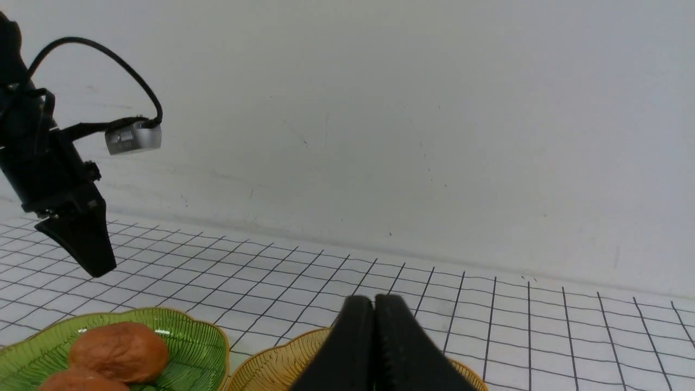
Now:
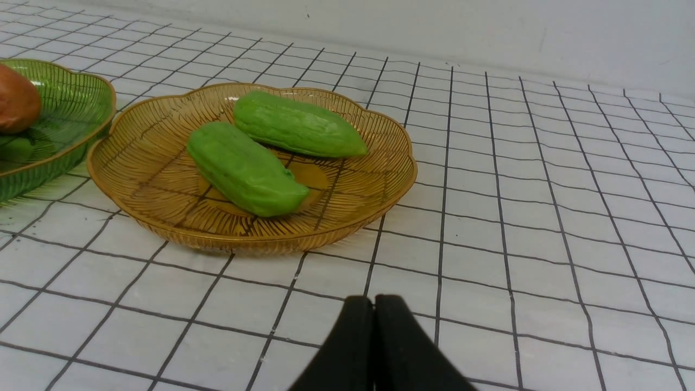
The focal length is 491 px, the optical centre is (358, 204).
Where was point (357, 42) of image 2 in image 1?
[435, 256]
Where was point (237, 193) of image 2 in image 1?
out of view
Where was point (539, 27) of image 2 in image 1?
[611, 247]
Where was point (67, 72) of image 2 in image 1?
[189, 320]
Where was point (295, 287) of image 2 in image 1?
out of view
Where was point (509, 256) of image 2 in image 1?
out of view
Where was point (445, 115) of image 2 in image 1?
[525, 347]
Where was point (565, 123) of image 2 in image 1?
[651, 355]
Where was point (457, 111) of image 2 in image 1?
[537, 341]
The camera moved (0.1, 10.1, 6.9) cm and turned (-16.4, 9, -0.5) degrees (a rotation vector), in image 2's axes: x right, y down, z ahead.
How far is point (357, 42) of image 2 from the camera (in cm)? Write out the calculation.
Match in image 1: (435, 256)
Lens distortion: small
Corrected for the turn = (435, 256) rotated by (16.4, -9, 0.5) degrees = (357, 115)
Parallax in y = 115 - 42 = 73 px
Pixels from centre = 115 - 204 = -89 px
Depth = (focal length * move down - pixels from centre * move ahead) / parallax = (491 * 10.1 - (-89) * 6.9) / 73 = (4959.1 - (-614.1)) / 73 = 5573.2 / 73 = 76.3 cm
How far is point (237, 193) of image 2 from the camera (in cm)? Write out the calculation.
Match in image 1: out of view, so can't triangulate
Estimated depth ~ 35.8 cm
